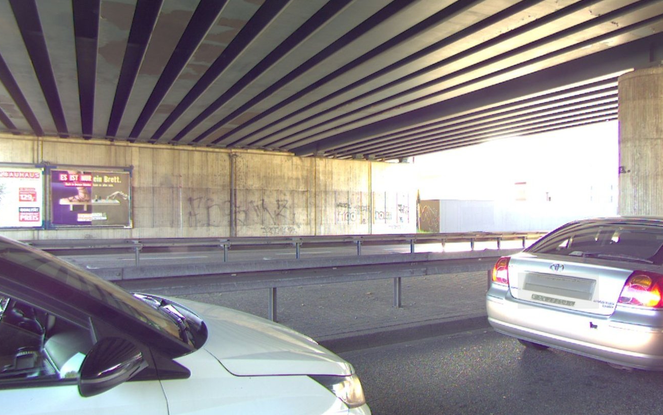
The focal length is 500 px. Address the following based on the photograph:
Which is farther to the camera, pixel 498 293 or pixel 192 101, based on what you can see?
pixel 192 101

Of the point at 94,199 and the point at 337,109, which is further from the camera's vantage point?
the point at 94,199

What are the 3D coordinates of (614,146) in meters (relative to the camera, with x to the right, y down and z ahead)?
(7.21, -1.51, 13.46)

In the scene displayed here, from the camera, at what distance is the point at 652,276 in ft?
13.7

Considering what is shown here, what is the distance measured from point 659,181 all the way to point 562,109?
832cm

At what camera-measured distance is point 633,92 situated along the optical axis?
12970 millimetres

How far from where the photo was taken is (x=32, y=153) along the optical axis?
21.6 meters

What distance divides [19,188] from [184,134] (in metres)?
7.88

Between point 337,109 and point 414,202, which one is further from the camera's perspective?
point 414,202

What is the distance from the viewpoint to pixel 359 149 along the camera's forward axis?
106ft

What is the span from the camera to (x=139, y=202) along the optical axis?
24336 mm

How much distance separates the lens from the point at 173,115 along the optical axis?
65.6ft

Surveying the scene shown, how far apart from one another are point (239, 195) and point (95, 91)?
12583 mm

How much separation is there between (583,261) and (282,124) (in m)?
20.8

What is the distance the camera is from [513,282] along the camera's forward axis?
4.88m

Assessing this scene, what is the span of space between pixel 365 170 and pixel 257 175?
785 centimetres

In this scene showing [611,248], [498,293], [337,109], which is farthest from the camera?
[337,109]

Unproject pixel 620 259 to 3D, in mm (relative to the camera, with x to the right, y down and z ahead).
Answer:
(2397, 412, 4384)

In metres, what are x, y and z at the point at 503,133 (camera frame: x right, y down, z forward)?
(8.94, -3.71, 27.08)

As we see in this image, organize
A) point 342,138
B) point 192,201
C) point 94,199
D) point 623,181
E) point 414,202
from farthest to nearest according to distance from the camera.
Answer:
point 414,202
point 342,138
point 192,201
point 94,199
point 623,181

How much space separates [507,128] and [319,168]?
10.8 metres

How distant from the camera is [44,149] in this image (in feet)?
71.8

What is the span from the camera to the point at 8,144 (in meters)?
21.1
